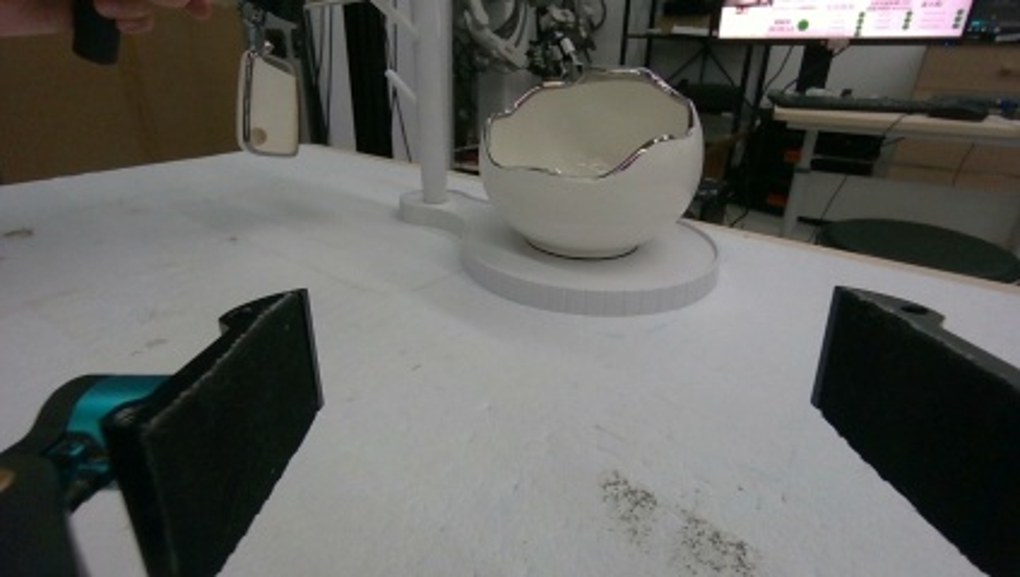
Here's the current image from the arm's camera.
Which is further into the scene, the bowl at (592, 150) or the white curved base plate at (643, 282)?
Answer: bowl
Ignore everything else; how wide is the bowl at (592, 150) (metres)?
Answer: 0.122
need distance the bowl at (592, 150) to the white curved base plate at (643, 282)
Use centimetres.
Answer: 12.0
